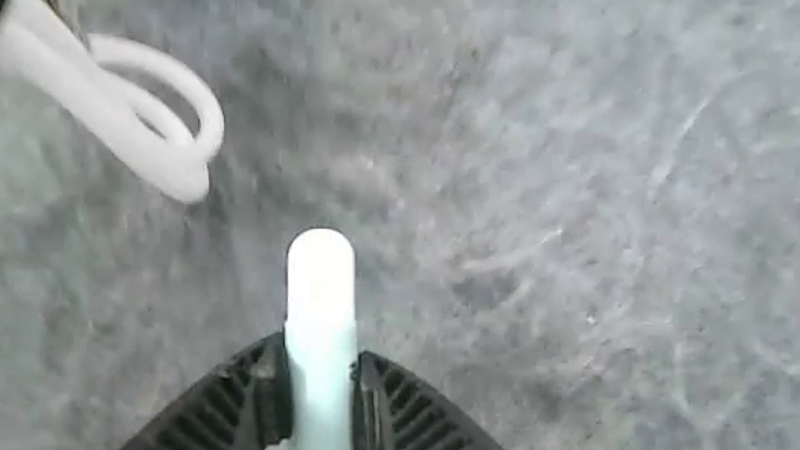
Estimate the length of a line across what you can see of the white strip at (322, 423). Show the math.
Actual span ≈ 1.1 cm
Opposite edges: (293, 424), (351, 423)
Span in the image = √((351 − 293)² + (424 − 423)²) = 58 px
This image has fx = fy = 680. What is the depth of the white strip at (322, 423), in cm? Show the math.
Distance from the camera = focal length × actual span ÷ span in the image = 680 × 1.1 ÷ 58 = 12.9 cm
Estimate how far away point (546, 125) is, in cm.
19.2
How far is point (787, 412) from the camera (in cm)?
18.3
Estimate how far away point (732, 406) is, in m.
0.182
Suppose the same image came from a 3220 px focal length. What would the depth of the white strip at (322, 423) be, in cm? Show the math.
Distance from the camera = focal length × actual span ÷ span in the image = 3220 × 1.1 ÷ 58 = 61.1 cm
